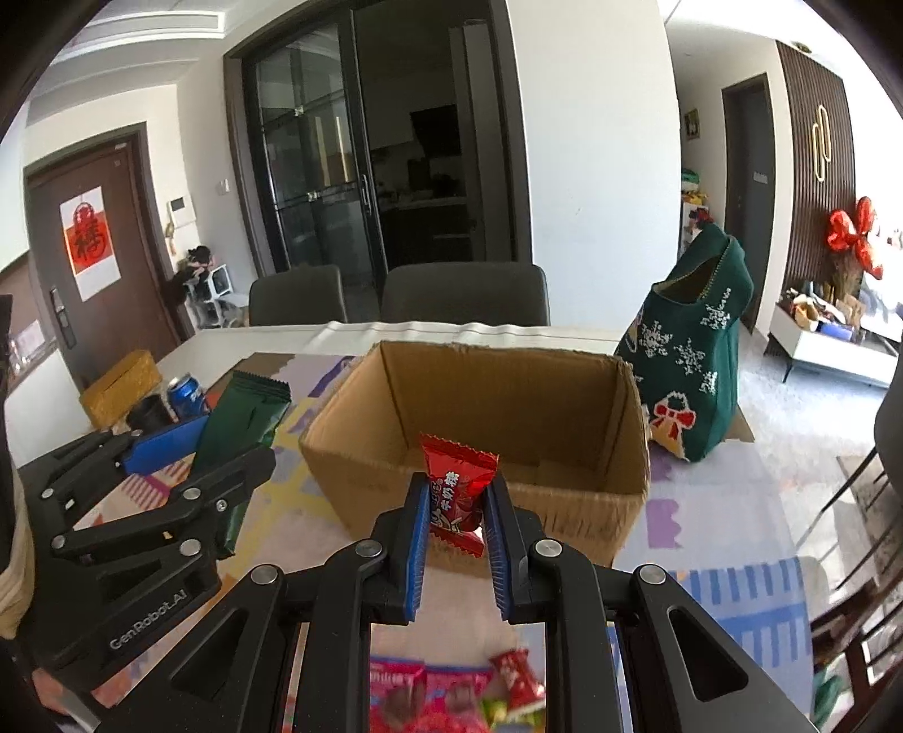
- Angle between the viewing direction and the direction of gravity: 59°
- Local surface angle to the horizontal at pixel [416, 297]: 63°
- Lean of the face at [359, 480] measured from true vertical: 0°
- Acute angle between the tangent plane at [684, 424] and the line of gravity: 18°
